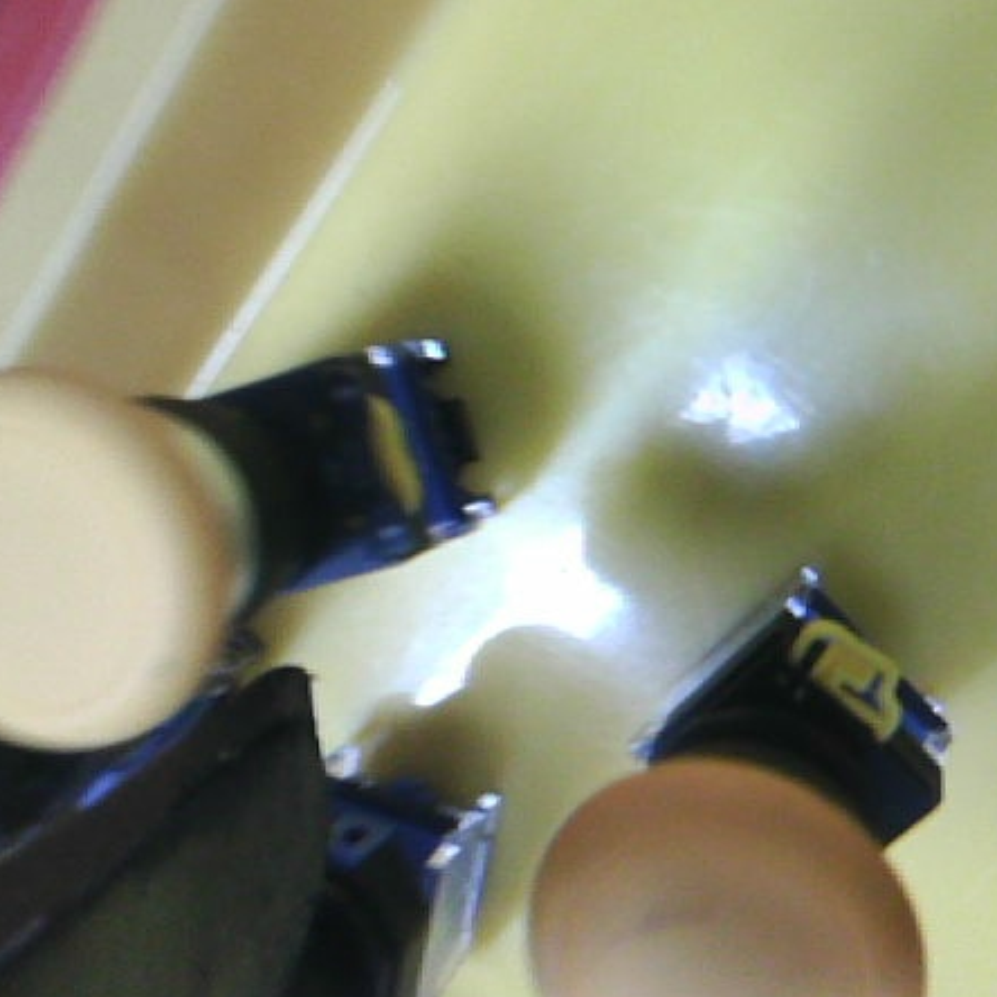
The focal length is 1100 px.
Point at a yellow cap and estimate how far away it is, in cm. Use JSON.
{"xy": [99, 553], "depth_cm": 10.8}
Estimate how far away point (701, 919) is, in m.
0.11
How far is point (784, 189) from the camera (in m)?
0.17
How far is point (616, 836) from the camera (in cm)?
11.4
